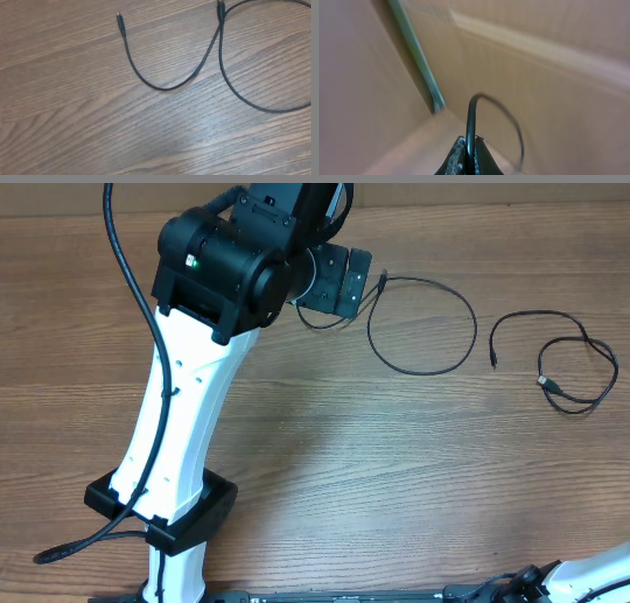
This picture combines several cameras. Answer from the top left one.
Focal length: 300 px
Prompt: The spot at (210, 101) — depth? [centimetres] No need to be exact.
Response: 46 cm

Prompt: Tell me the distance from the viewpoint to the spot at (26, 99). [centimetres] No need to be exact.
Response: 50 cm

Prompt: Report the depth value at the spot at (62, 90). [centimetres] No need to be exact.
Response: 49 cm

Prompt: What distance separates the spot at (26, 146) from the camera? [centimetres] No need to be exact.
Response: 48 cm

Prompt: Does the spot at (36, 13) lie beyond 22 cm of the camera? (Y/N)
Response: Y

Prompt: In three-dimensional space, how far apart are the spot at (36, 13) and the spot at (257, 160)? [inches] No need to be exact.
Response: 17 in

